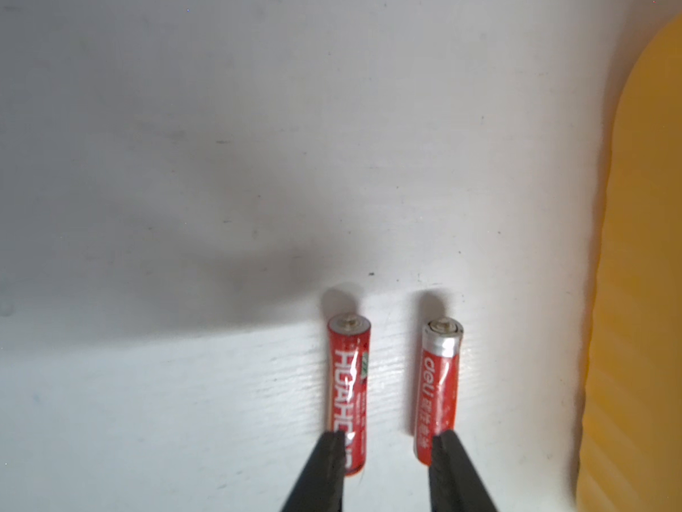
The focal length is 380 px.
The distance between the lens and the white tabletop @ (x=117, y=190) is 10.3 centimeters.
The depth of the surface at (x=536, y=97) is 11.2 centimeters.
The Euclidean distance from the white tabletop @ (x=117, y=190) to the surface at (x=186, y=311) measures 3.5 centimeters.
